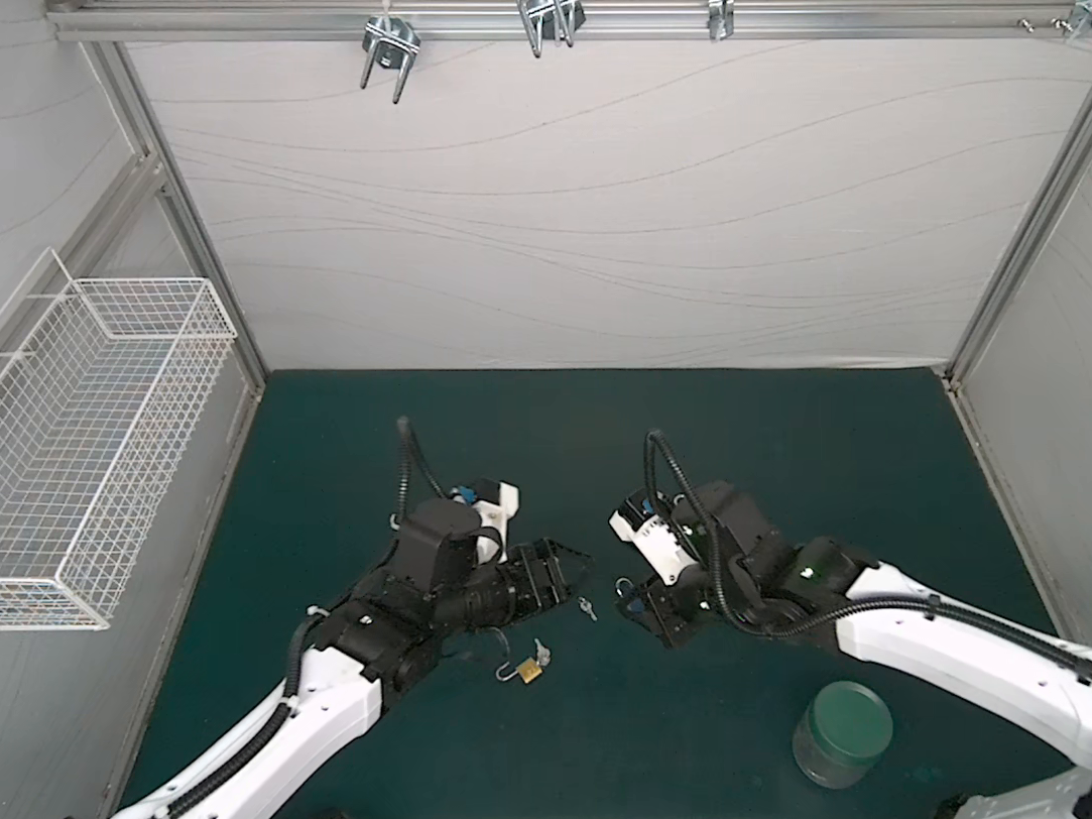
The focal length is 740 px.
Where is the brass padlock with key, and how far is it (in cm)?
(528, 670), 90.4 cm
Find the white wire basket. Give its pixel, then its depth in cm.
(28, 500), 69.1 cm
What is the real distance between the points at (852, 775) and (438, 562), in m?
0.54
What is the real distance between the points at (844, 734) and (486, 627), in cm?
38.9
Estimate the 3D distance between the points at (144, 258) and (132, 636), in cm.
48.4
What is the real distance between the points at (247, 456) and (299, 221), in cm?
36.9
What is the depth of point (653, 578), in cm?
71.9
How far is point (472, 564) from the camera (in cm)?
63.5
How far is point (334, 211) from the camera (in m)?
1.03
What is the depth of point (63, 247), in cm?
80.7
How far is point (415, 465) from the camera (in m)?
0.72
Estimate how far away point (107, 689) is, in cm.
86.7
